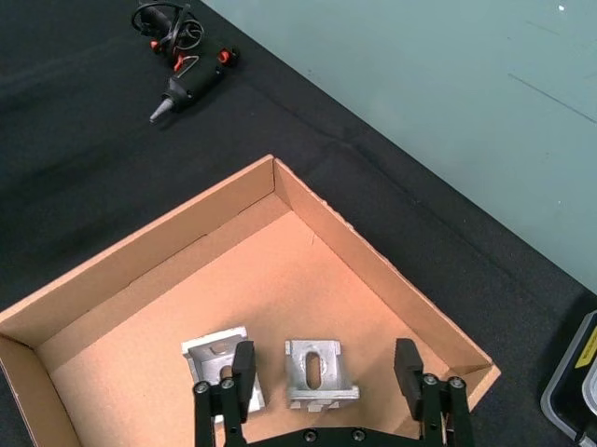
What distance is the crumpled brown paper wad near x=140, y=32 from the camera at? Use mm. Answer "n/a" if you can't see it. n/a
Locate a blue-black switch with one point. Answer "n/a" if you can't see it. n/a
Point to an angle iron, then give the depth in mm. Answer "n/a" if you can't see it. x=319, y=374, 227 mm
